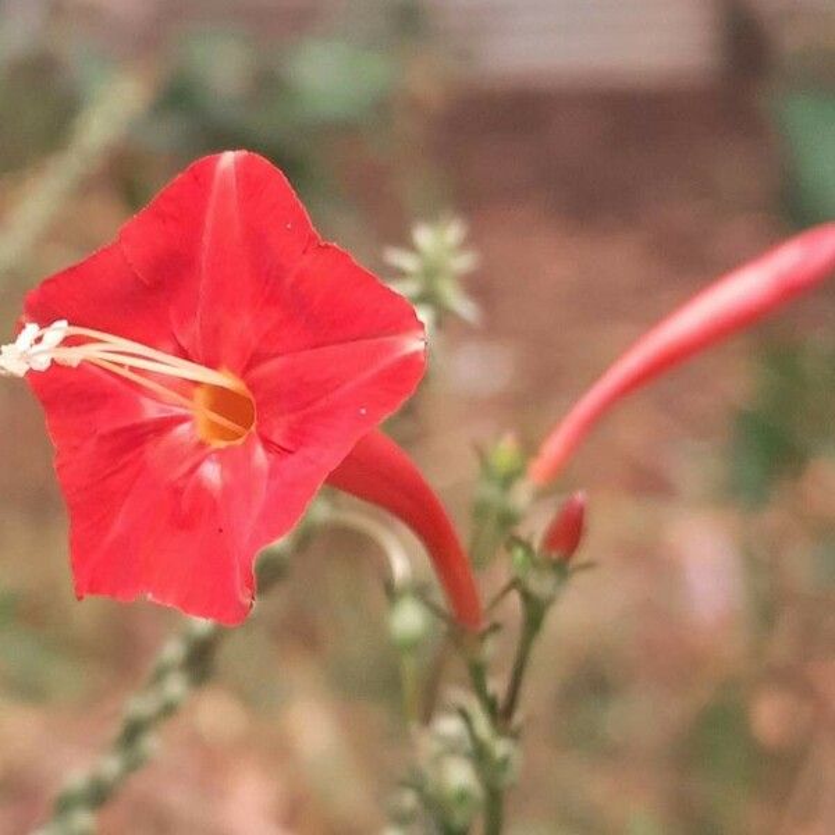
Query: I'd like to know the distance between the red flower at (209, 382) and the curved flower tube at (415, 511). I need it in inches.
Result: 0.5 in.
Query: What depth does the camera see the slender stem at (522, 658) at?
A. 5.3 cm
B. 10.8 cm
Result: B.
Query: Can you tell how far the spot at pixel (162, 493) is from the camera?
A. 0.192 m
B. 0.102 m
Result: B.
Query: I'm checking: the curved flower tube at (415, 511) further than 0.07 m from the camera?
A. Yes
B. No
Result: A.
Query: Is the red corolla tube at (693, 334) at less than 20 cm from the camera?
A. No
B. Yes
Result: B.
